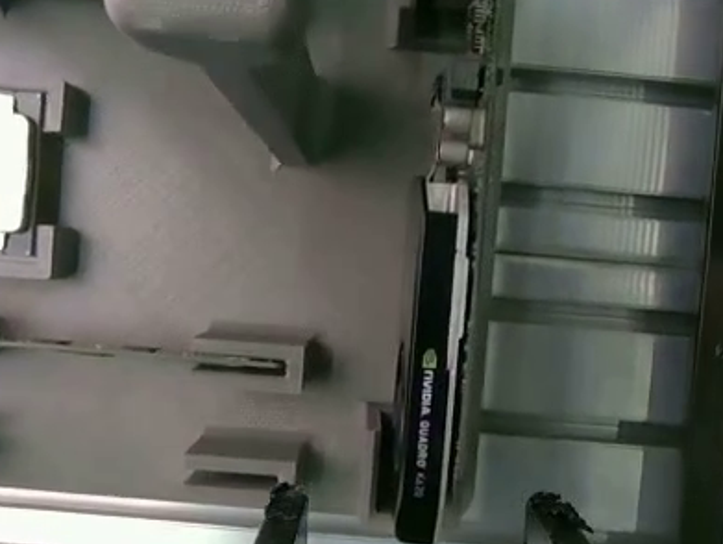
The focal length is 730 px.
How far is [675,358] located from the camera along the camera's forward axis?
0.25 m

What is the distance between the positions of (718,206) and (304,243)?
137 mm

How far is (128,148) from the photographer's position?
25.0 centimetres

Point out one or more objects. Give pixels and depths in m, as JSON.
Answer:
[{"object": "tray", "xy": [163, 245], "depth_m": 0.250}, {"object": "gpu", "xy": [435, 395], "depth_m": 0.173}]

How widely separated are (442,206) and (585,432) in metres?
0.12

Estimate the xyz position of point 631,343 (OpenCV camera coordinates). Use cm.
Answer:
(9.5, 2.5, 25.2)

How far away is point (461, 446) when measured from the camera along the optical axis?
17.6 cm

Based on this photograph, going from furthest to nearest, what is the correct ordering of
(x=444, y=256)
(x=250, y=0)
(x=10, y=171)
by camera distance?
(x=10, y=171) > (x=444, y=256) > (x=250, y=0)

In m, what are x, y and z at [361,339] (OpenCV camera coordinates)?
(0.000, 0.023, 0.249)

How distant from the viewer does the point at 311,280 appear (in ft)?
0.82

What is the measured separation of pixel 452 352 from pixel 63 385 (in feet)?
0.48

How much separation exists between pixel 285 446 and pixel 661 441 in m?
0.13

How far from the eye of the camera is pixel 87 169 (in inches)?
9.85

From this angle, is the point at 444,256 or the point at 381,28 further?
the point at 381,28

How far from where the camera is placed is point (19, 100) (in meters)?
0.24

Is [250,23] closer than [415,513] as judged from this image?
Yes

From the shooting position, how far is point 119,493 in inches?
9.85

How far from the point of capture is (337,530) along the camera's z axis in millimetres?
255
